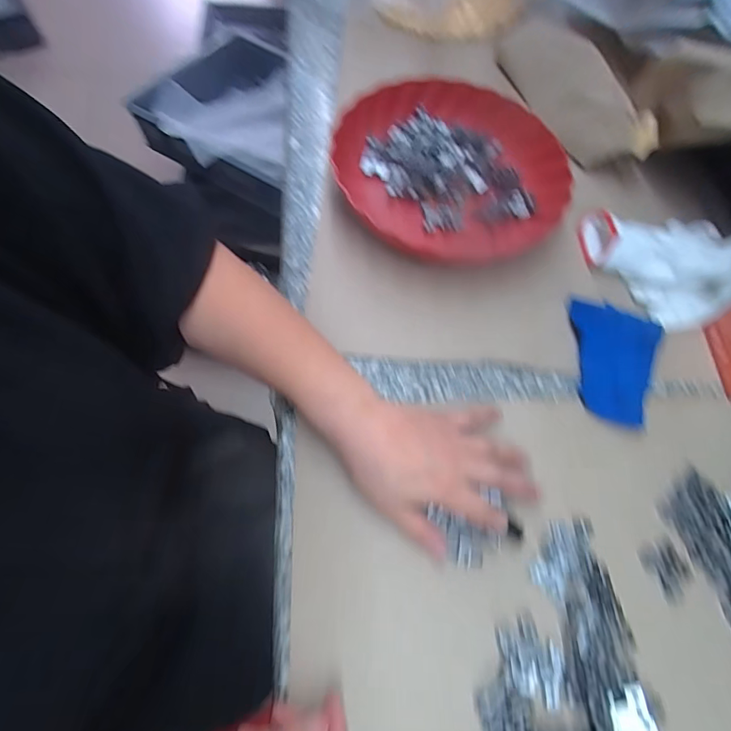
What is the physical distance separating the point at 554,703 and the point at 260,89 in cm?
161.7

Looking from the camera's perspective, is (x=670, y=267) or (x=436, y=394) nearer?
(x=436, y=394)

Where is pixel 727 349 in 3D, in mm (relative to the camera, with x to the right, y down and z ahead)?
(356, -16, 388)

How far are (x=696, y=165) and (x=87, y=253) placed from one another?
64.2 cm

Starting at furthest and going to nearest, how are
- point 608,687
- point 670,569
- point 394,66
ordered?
point 394,66 → point 670,569 → point 608,687

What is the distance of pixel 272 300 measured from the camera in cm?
31.4

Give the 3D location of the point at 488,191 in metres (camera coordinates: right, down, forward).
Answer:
(0.136, -0.192, 0.439)

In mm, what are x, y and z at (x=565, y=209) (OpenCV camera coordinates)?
(200, -156, 395)

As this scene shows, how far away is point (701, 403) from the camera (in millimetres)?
381

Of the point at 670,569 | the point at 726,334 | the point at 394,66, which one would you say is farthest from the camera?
the point at 394,66

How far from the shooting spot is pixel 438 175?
431mm

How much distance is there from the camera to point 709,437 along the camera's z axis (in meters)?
0.368

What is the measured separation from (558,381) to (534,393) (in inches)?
1.06

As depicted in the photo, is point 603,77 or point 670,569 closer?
point 670,569

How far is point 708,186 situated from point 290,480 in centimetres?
61.1

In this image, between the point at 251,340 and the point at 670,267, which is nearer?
the point at 251,340

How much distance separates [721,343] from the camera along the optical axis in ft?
1.292

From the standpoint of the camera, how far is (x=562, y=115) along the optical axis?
1.579 ft

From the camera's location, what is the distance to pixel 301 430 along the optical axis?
335 mm

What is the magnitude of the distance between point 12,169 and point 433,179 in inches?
13.89

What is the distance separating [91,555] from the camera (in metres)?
0.211

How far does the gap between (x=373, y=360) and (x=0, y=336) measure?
0.808 feet

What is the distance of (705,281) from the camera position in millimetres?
403
